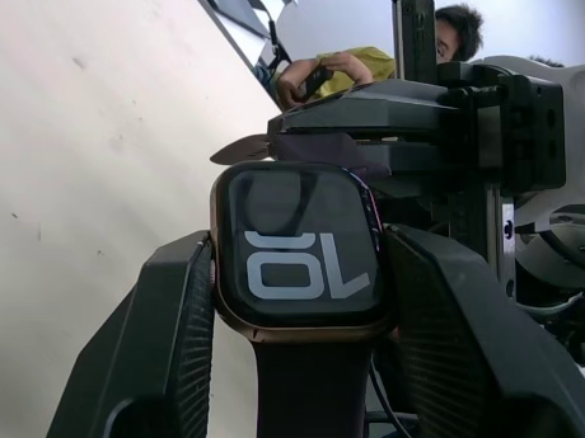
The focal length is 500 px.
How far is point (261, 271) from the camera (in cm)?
9.1
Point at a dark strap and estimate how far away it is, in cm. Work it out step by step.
Location: (310, 384)
Edges: (257, 424), (363, 424)
Size in the image = 363 − 257 = 106 px
Actual size ≈ 1.9 cm
Distance from the camera = focal length × actual size ÷ size in the image = 500 × 1.9 ÷ 106 = 9.0 cm
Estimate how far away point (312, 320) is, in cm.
8.5
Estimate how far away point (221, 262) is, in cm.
9.3
